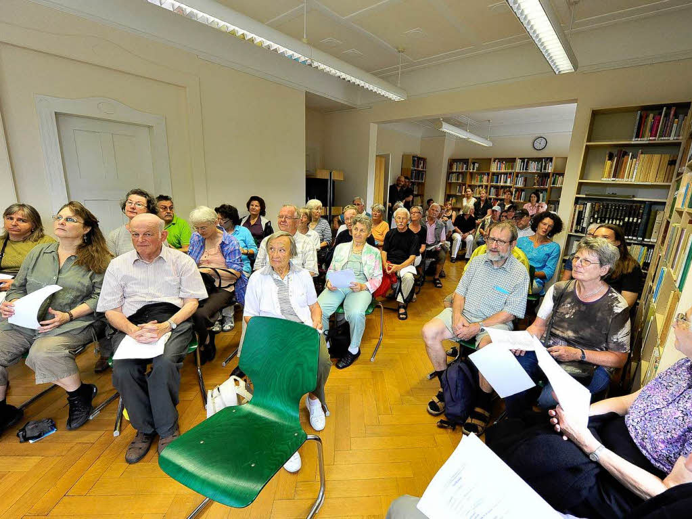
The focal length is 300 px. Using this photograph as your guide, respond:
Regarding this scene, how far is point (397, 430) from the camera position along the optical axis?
77.2 inches

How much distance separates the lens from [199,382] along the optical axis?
2.26 metres

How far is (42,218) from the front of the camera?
10.9 feet

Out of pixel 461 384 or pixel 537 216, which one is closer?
pixel 461 384

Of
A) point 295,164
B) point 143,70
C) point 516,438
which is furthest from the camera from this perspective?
point 295,164

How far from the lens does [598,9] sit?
3396 mm

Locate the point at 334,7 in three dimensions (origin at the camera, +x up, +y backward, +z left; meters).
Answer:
(3.03, -3.61, 0.14)

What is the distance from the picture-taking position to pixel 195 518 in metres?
1.39

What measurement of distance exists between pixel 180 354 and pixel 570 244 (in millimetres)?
4920

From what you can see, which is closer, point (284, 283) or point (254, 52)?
point (284, 283)

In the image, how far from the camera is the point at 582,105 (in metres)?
4.01

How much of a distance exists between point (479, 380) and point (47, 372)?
2675mm

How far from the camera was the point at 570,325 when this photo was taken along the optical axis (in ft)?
5.86

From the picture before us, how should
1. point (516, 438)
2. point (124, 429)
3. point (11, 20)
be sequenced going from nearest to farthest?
point (516, 438)
point (124, 429)
point (11, 20)

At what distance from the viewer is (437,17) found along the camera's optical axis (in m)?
3.72

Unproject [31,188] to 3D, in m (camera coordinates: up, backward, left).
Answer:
(0.76, -3.21, 3.37)

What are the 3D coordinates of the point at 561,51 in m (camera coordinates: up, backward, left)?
(2.08, -3.01, -2.16)

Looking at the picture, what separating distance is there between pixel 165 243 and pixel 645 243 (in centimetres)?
512

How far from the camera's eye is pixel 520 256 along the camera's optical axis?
8.65ft

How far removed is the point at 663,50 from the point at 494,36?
1872mm

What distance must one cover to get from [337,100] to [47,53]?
4.29 meters

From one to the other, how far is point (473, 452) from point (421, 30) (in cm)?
485

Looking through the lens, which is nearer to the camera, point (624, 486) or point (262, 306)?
point (624, 486)
